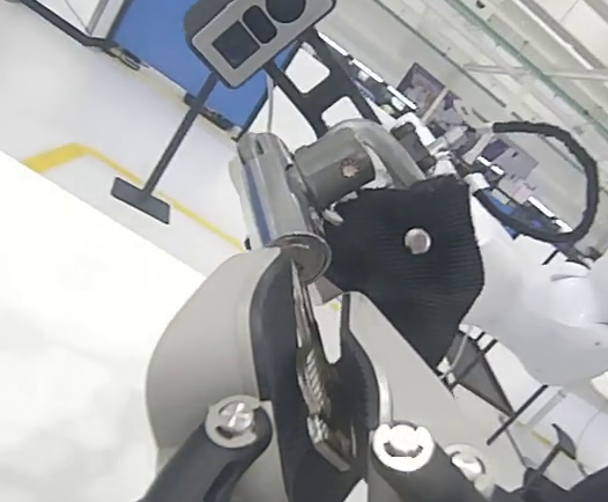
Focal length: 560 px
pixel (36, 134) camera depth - 2.8 m
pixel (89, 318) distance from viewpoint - 0.5 m
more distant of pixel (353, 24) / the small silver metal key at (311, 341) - pixel (353, 24)
